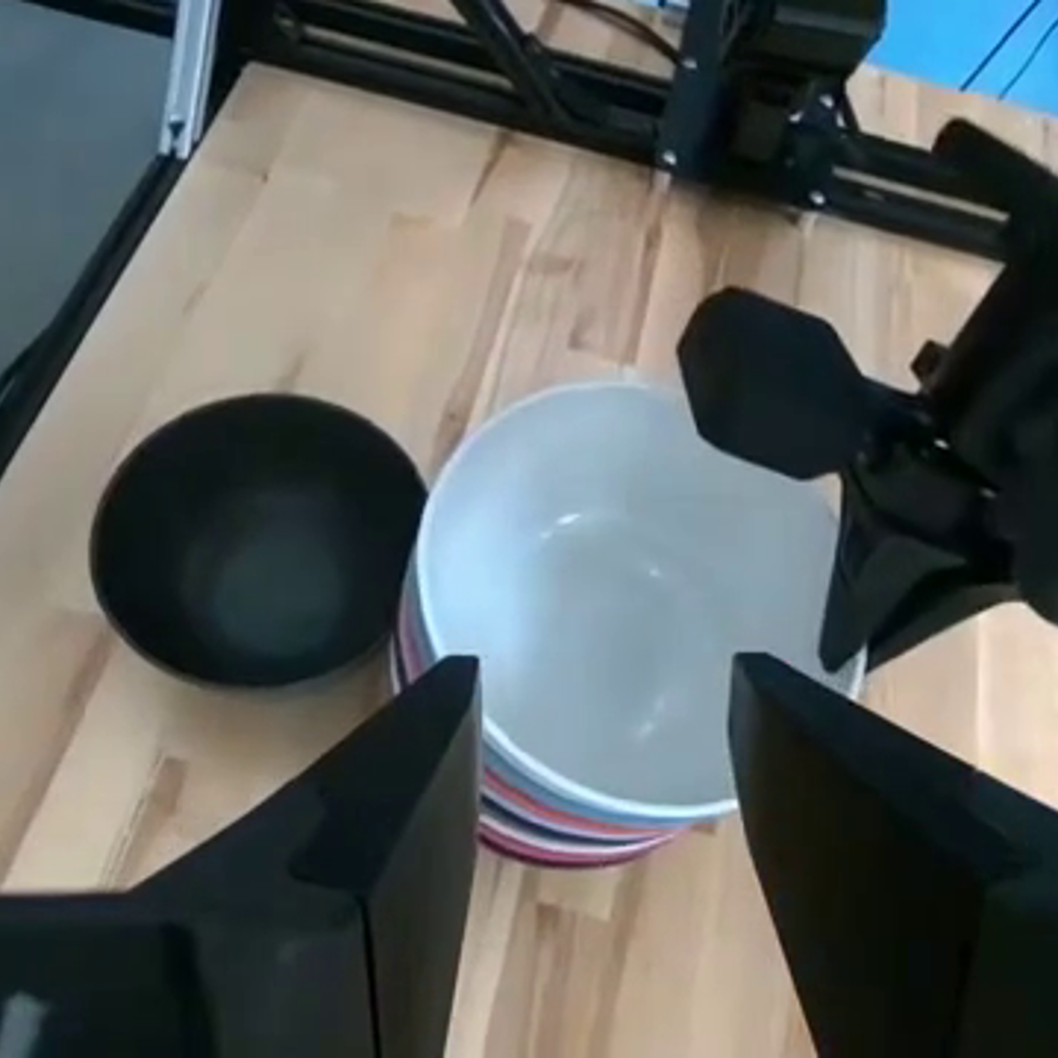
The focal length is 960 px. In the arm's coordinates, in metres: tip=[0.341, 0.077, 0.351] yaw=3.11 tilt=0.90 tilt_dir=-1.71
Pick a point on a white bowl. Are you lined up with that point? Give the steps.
White bowl: pixel (595, 601)
Going straight down, the gripper lands at: (450, 991)
Gap right in the image ≈ 0.043 m
Gap up in the image ≈ 0.124 m
Image right, in the arm's axes = (cos(yaw), sin(yaw)) = (cos(3.11), sin(3.11)) = (-1.000, 0.032)
Image up, in the arm's axes = (-sin(yaw), cos(yaw)) = (-0.032, -1.000)
Move = gap right × image right + gap up × image up = 0.043 × (-1.000, 0.032) + 0.124 × (-0.032, -1.000) = (-0.047, -0.123) m
Goal = tip + move = (0.341, 0.077) + (-0.047, -0.123) = (0.294, -0.046) m
Length of the move = √((-0.047)² + (-0.123)²) = 0.132 m
Lined up (within 0.02 m)? 0.132 ≥ 0.02, so no
